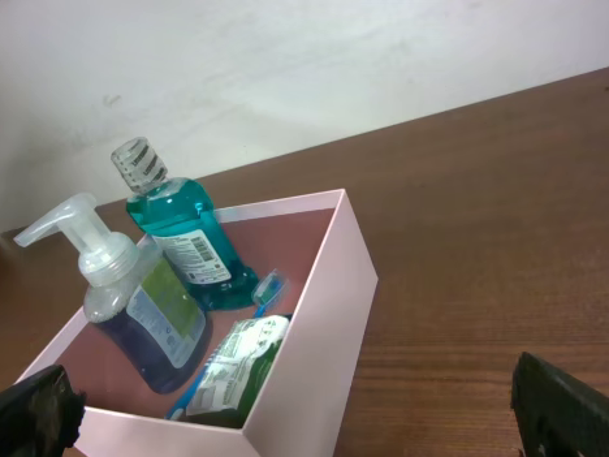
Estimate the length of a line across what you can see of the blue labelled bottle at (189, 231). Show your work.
Actual size ≈ 17.6 cm
Endpoints: (123, 145), (246, 305)
Size in the image = √((246 - 123)² + (305 - 145)²) = 202 px
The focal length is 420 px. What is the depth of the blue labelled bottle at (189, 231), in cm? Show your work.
Depth = focal length · actual size / size in the image = 420 · 17.6 / 202 = 36.6 cm
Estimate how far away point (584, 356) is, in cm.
24.0
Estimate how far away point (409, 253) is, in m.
0.37
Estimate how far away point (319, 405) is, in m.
0.24
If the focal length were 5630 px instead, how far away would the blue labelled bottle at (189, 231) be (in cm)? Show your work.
Depth = focal length · actual size / size in the image = 5630 · 17.6 / 202 = 490.5 cm
